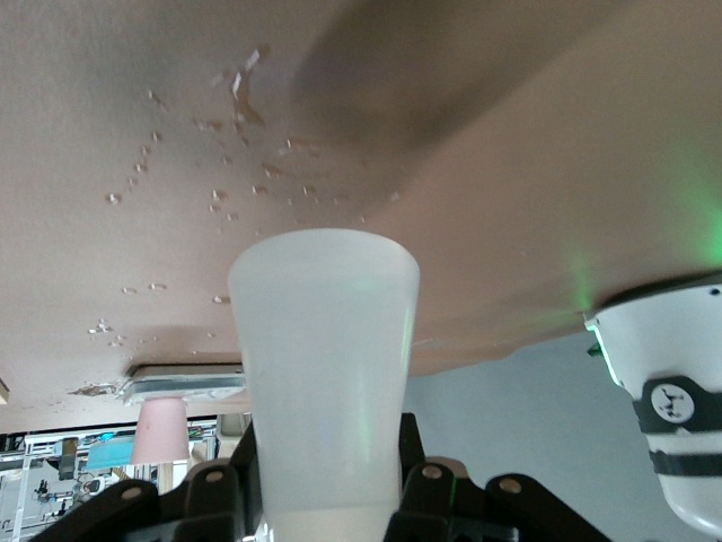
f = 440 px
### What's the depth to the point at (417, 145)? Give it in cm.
About 18.6 cm

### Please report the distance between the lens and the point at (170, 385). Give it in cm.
About 57.2 cm

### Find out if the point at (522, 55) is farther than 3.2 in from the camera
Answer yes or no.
Yes

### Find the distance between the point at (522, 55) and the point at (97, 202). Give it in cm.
About 19.1 cm

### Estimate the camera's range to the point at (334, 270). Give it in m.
About 0.124 m

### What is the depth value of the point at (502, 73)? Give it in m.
About 0.152 m

